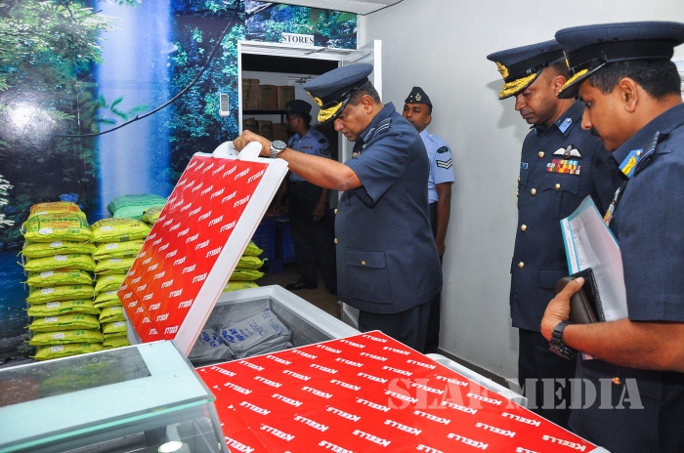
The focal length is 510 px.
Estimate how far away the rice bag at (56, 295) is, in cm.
274.9
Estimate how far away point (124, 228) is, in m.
2.61
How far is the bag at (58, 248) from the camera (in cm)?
271.9
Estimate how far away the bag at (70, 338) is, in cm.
257.5
